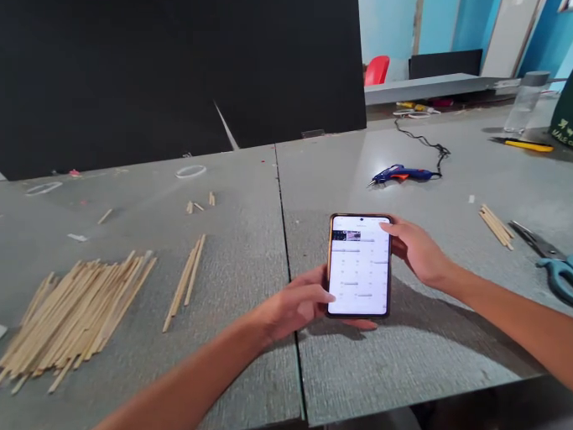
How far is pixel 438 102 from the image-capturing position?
102.2cm

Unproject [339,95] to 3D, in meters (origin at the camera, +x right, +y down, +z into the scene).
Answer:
(0.169, -0.496, 0.835)

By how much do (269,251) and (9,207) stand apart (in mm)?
815

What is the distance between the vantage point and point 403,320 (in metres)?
0.332

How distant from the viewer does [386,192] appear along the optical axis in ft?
1.908

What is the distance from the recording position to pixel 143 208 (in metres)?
0.735

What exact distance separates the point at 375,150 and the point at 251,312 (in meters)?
0.671

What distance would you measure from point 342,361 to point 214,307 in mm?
210

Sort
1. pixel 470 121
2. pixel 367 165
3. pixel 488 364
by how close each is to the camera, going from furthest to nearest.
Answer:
pixel 470 121, pixel 367 165, pixel 488 364

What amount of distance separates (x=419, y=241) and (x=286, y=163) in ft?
1.952

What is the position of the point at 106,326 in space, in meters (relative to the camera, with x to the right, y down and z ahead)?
(-0.251, 0.211, 0.447)

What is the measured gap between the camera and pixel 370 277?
0.324m

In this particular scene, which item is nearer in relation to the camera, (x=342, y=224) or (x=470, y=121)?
(x=342, y=224)

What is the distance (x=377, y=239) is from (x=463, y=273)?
106 millimetres

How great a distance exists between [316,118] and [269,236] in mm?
611

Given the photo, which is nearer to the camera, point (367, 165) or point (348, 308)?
point (348, 308)

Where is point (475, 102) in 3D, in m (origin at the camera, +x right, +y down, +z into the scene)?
(0.778, -0.619, 1.003)

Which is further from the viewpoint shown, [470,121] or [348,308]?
[470,121]

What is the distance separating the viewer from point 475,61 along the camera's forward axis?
142.22 inches

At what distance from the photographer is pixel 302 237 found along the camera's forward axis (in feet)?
1.689

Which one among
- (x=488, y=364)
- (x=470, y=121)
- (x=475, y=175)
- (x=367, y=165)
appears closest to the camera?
(x=488, y=364)

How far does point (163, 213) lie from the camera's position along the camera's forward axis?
0.699m

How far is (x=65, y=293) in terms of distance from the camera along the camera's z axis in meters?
0.520
